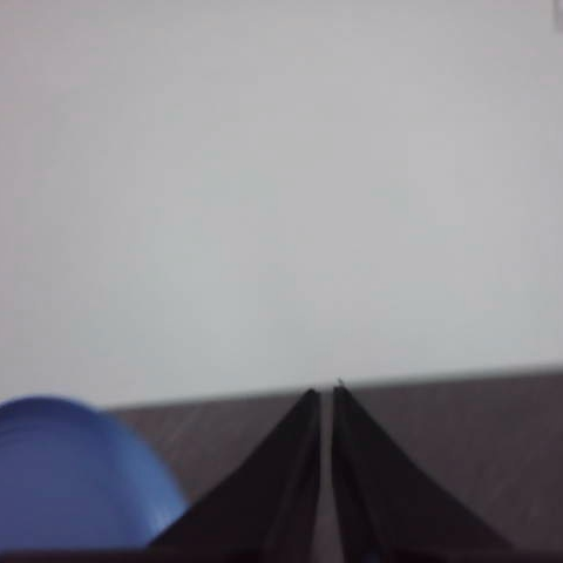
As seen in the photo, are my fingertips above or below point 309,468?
above
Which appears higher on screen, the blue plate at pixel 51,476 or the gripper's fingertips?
the gripper's fingertips
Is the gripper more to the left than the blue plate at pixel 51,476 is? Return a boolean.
false
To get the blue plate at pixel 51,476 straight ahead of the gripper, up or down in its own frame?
down
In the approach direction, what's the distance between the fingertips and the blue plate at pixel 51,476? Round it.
0.18 metres
